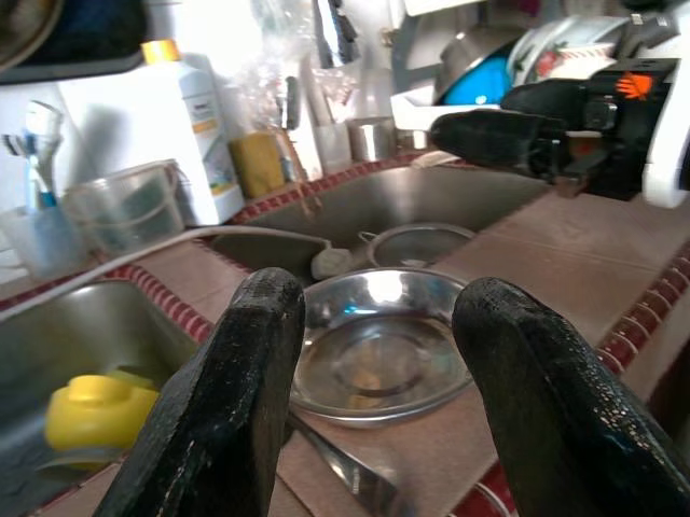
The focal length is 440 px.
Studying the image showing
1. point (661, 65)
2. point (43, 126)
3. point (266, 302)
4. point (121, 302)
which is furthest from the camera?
point (121, 302)

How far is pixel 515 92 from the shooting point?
245mm

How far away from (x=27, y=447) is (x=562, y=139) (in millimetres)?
591

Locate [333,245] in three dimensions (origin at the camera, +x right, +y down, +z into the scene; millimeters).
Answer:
(-25, -20, 723)

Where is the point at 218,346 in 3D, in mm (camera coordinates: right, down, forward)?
(-21, 14, 68)

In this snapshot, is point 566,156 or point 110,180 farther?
point 110,180

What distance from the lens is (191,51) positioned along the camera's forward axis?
0.604 m

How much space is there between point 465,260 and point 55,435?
0.393 m

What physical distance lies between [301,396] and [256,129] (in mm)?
477

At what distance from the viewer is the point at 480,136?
226mm

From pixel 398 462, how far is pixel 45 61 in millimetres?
548

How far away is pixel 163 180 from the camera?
0.516 meters

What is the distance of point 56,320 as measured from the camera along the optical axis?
0.484 m

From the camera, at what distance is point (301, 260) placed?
0.681 metres

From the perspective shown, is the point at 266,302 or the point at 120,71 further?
the point at 120,71

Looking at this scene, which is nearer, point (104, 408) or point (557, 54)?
point (104, 408)

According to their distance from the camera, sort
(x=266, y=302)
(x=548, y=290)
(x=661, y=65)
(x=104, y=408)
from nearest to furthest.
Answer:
(x=266, y=302), (x=661, y=65), (x=548, y=290), (x=104, y=408)

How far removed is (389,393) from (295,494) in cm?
7.7

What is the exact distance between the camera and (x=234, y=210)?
60.1cm

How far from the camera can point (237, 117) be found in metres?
0.631

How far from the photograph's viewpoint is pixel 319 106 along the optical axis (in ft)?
2.224

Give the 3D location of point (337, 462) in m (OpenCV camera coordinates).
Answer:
(-0.005, 0.101, 0.212)

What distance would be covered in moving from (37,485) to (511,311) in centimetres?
54.1
